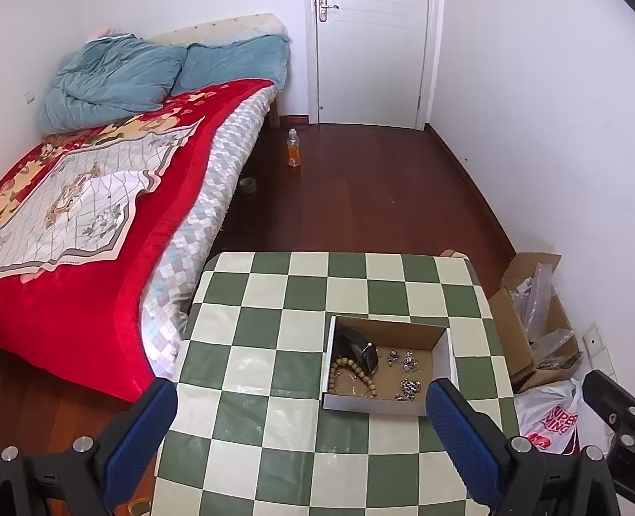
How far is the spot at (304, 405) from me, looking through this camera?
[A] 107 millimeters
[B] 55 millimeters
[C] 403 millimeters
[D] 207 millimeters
C
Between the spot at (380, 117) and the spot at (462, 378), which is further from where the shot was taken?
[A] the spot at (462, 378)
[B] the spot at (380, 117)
B
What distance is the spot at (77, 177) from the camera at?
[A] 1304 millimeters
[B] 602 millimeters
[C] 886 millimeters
C
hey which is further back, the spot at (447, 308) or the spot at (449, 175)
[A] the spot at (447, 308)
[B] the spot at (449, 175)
B
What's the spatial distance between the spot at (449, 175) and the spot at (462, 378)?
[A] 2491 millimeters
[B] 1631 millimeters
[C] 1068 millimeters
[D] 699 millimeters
B
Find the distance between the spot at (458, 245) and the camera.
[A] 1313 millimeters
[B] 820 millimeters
A
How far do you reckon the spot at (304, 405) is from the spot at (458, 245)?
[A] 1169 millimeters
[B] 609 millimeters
A
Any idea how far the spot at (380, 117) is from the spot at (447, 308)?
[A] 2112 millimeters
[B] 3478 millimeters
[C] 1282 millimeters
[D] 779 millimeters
A
